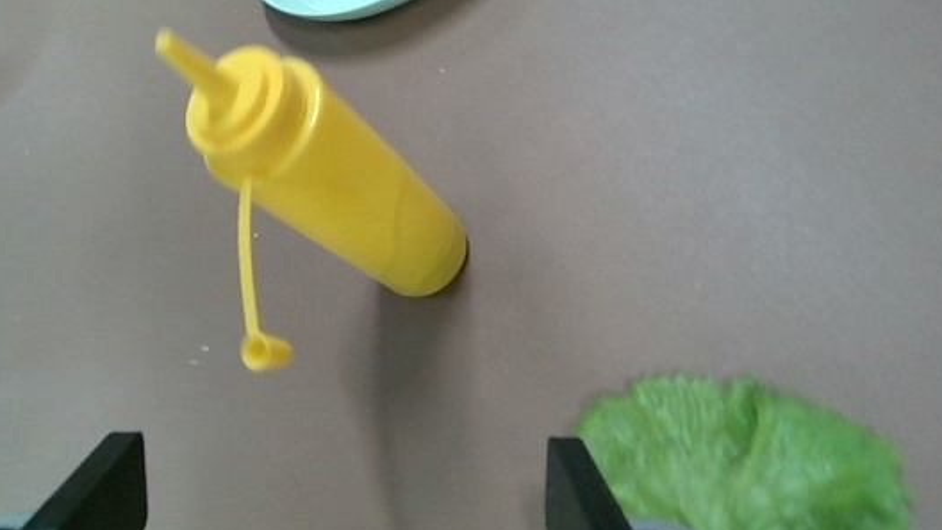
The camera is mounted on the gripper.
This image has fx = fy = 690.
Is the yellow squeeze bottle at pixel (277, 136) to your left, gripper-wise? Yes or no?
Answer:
yes
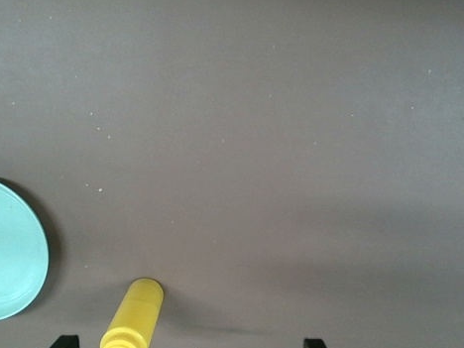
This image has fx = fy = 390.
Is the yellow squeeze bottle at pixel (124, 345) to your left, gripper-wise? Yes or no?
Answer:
yes
